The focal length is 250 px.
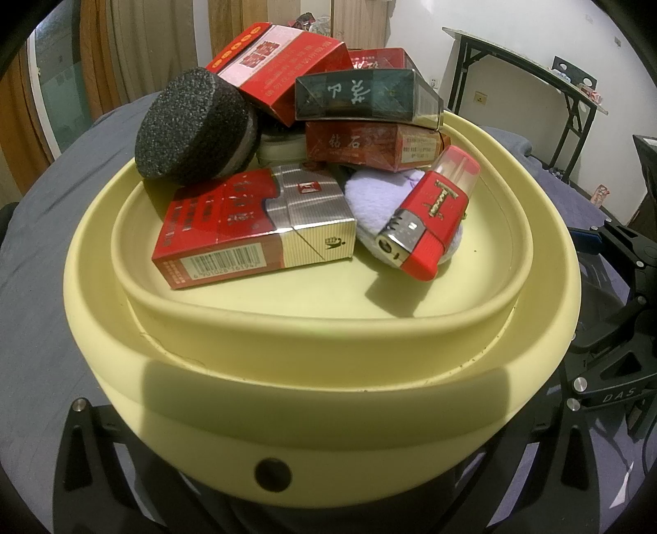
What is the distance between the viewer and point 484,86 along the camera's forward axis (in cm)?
122.7

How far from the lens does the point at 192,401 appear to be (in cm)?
5.5

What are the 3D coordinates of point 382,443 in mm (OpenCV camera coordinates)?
(15, 44, 53)

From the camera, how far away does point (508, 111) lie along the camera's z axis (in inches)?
49.00

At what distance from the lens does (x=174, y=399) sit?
0.055 m

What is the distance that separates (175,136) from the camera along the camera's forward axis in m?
0.096

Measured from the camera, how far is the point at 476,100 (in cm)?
134.9

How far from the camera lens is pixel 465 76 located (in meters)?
1.246

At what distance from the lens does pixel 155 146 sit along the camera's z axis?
0.330ft

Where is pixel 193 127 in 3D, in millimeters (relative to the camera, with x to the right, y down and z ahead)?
(-61, -67, 93)

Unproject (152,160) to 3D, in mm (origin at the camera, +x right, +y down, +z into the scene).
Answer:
(-90, -58, 102)

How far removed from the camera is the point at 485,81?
119.3cm
